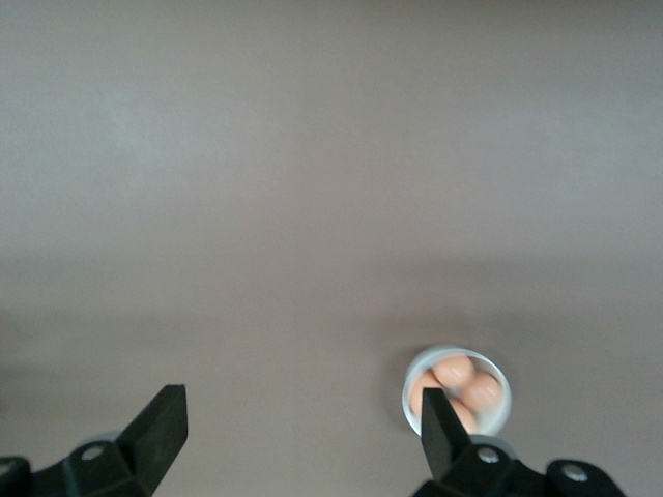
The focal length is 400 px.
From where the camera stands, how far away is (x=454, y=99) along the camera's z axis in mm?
448

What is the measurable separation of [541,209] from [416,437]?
0.319 m

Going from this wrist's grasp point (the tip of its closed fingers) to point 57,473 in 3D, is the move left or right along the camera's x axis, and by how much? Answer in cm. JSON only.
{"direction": "left", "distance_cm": 6.1}

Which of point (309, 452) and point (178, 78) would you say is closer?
point (178, 78)

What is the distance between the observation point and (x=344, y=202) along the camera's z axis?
0.462 meters

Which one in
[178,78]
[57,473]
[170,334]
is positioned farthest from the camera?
[170,334]

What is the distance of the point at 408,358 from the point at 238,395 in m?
0.215

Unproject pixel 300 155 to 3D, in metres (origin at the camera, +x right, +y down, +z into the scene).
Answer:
(-0.037, -0.107, 0.454)

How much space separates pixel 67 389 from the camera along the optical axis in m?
0.491

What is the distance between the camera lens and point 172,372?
0.490 meters

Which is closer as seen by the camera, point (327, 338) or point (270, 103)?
point (270, 103)

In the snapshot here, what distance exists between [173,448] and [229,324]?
0.352 meters

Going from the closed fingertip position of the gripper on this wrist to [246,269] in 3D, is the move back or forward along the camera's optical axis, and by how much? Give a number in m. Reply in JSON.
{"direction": "forward", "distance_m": 0.309}

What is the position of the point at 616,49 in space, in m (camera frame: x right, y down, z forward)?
(0.315, -0.224, 0.443)

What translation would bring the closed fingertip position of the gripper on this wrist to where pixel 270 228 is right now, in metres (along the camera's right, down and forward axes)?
(-0.062, -0.085, 0.302)

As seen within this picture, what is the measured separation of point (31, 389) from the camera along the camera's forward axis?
0.490 m

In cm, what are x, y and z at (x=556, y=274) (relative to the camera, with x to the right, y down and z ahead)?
(26.7, 3.0, 47.8)

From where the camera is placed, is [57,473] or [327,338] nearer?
[57,473]

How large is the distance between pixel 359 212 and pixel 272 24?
0.227 metres

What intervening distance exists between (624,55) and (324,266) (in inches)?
16.20

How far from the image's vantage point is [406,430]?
1.657 feet

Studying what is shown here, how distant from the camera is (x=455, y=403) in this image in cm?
46.0

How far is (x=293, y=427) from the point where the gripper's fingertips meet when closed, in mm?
378

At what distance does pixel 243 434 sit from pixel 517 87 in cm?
52.7

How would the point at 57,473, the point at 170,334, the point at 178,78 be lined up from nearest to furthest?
the point at 57,473 → the point at 178,78 → the point at 170,334

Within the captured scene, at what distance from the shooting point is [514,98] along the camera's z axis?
0.449 meters

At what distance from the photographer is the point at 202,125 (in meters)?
0.448
